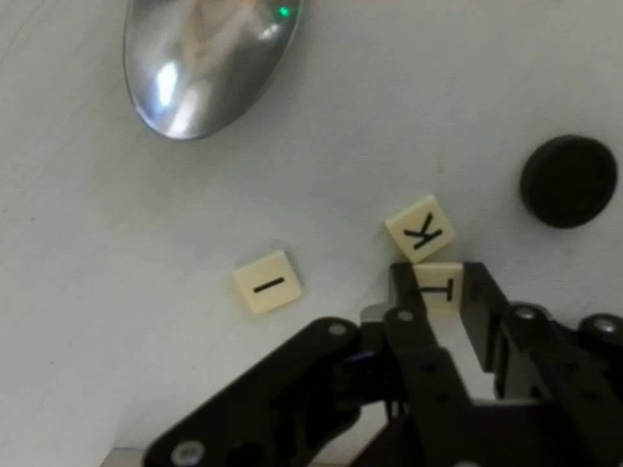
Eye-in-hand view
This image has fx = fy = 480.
(1) What depth does the camera see the spoon bowl at pixel (210, 65) at? Use a full sentence.
Solution: The photo places the spoon bowl at pixel (210, 65) at a depth of 12.1 cm.
(2) What depth does the camera see the spot at (253, 244) at? Use a full sentence.
Solution: The photo places the spot at (253, 244) at a depth of 16.3 cm.
(3) What depth does the camera see the spot at (132, 72) at? Use a full sentence.
Solution: The photo places the spot at (132, 72) at a depth of 12.3 cm.
(4) What depth does the camera see the spot at (142, 92) at? Use a full sentence.
Solution: The photo places the spot at (142, 92) at a depth of 12.3 cm.
(5) What depth does the camera see the spot at (426, 323) at? Use a full sentence.
Solution: The photo places the spot at (426, 323) at a depth of 12.2 cm.
(6) What depth does the camera see the spot at (383, 266) at? Use a full sentence.
Solution: The photo places the spot at (383, 266) at a depth of 16.7 cm.
(7) Could you estimate how far the spot at (207, 335) is from the camera? Use a full sentence.
Solution: Seen from the camera, the spot at (207, 335) lies at a depth of 17.5 cm.
(8) dist the spoon bowl at pixel (210, 65) to the spot at (248, 282)? Use a full sentence.
Solution: Measured point to point, the spoon bowl at pixel (210, 65) and the spot at (248, 282) are 7.3 cm apart.
